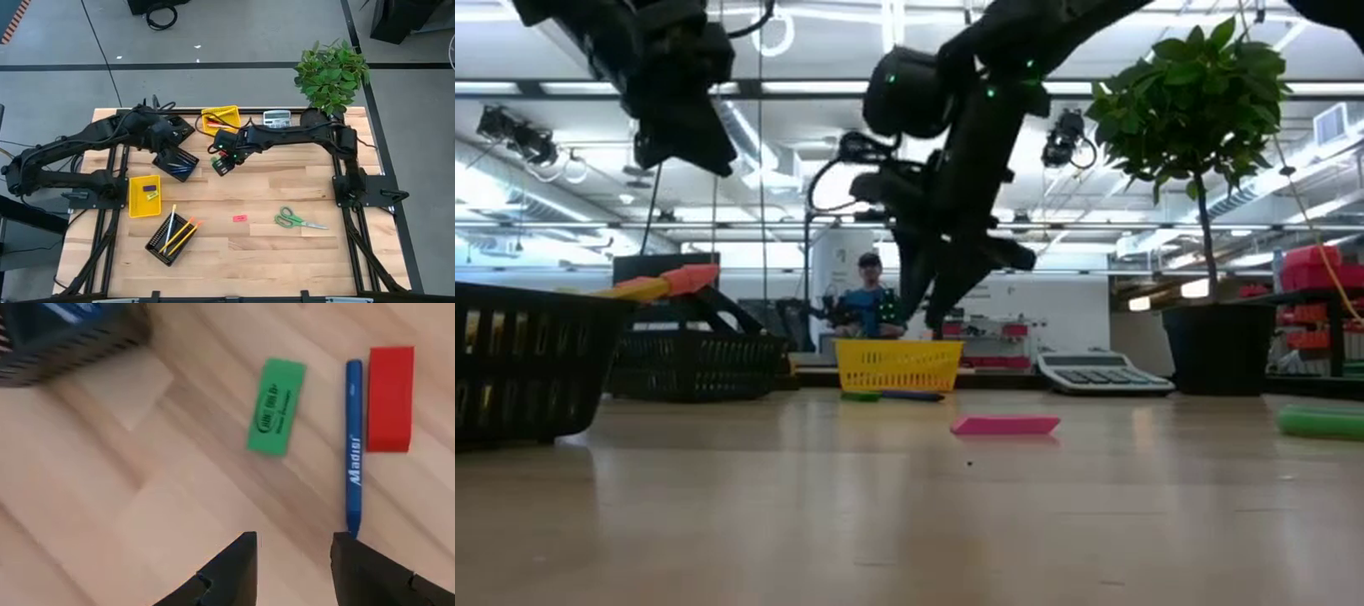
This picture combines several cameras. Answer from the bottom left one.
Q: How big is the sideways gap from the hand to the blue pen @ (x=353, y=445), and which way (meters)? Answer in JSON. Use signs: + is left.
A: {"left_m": -0.032}
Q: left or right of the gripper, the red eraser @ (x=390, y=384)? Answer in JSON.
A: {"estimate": "right"}
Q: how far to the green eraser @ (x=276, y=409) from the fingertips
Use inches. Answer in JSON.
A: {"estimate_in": 3.3}
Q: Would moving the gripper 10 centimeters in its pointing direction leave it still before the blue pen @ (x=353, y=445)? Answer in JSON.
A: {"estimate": false}
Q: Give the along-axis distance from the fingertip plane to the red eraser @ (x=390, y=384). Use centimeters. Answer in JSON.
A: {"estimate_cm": 7.1}
